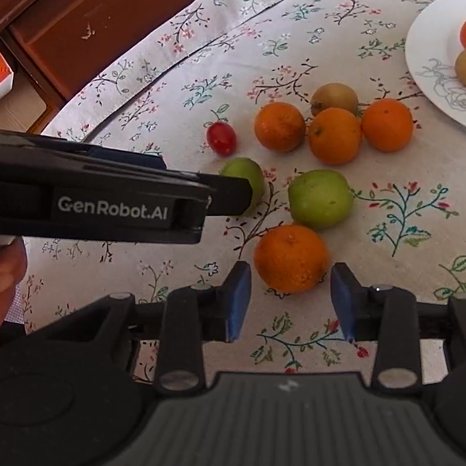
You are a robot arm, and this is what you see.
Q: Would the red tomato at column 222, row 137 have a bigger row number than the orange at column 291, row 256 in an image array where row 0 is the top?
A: no
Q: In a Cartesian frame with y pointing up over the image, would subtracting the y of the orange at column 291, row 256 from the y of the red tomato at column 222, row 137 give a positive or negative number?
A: positive
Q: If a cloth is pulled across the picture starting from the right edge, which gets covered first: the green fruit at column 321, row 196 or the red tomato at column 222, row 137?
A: the green fruit
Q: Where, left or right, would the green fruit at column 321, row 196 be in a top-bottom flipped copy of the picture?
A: right
